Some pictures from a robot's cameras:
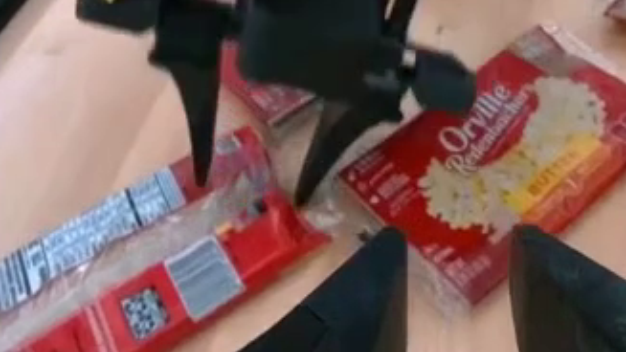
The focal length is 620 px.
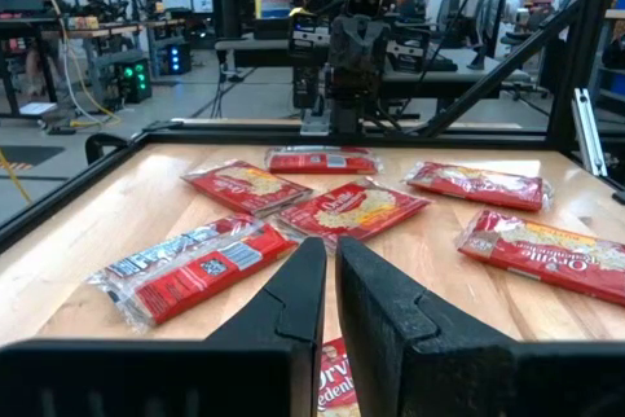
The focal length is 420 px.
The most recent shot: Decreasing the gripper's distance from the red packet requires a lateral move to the right.
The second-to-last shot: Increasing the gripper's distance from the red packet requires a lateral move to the left.
